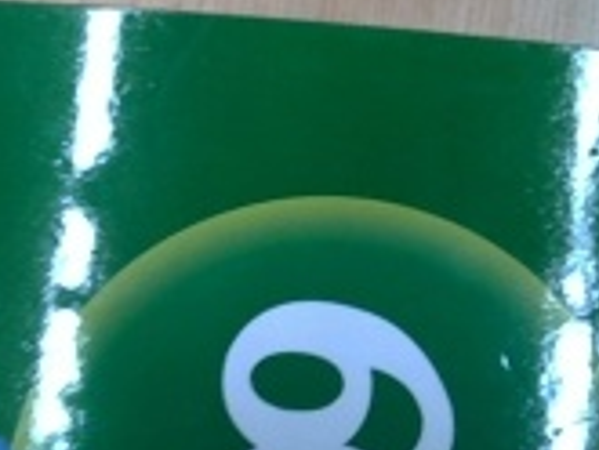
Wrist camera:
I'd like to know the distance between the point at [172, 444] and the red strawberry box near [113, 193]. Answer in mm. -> Red strawberry box not found
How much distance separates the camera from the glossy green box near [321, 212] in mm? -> 63
